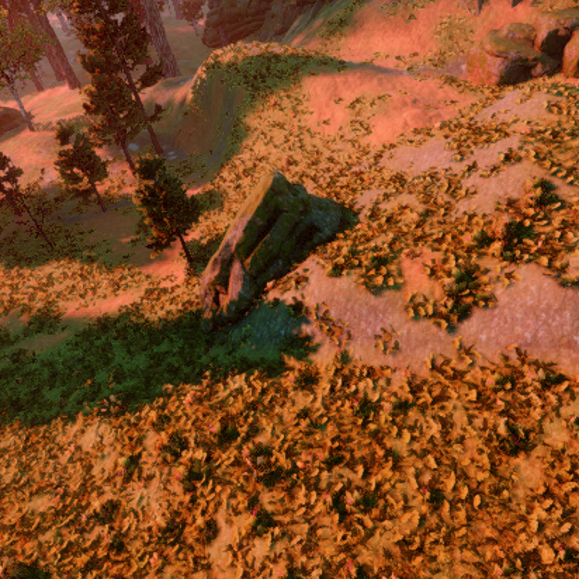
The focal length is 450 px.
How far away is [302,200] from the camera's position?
52.0 feet

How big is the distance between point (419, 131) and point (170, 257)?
1435 centimetres

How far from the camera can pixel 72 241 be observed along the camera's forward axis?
27223mm

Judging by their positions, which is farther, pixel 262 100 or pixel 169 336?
pixel 262 100

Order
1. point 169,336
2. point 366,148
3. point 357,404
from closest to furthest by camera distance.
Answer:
point 357,404 < point 169,336 < point 366,148

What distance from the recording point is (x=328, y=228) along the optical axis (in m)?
15.7

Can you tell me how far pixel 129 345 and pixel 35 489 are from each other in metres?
5.98

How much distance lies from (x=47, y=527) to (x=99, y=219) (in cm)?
2083

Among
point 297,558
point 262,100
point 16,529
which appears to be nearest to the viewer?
point 297,558

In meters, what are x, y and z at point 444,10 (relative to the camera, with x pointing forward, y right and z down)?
(29.65, 10.56, -19.08)

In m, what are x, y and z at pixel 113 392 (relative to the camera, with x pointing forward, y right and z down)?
(15.32, -5.99, 3.44)

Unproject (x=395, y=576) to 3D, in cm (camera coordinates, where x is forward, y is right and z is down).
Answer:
(814, 179, 485)

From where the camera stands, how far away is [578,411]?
9207mm

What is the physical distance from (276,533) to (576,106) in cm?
1724

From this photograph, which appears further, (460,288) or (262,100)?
(262,100)

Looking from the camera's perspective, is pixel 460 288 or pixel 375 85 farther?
pixel 375 85

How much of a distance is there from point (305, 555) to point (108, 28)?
103 ft

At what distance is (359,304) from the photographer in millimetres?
12628

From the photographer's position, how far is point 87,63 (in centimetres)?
2761

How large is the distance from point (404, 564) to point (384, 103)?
22.8 meters

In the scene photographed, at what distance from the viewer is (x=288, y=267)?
15.2 metres

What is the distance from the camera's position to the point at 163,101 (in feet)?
130

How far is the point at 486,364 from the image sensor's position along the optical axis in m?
10.7
